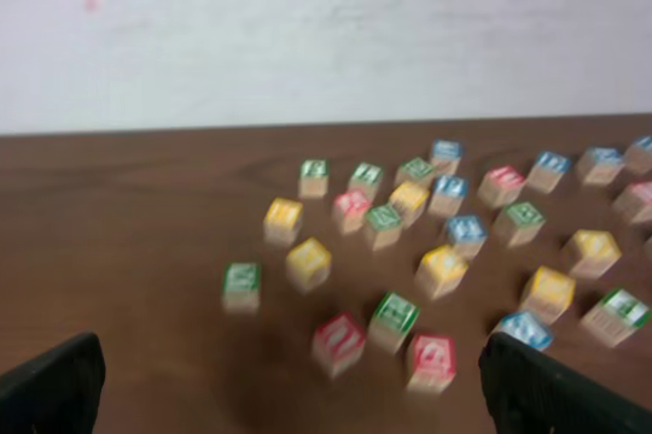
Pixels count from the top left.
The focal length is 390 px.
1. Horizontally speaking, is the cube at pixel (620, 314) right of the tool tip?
yes
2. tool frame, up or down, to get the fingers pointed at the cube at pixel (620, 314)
down
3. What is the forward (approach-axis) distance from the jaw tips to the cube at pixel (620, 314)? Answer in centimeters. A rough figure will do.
18 centimeters
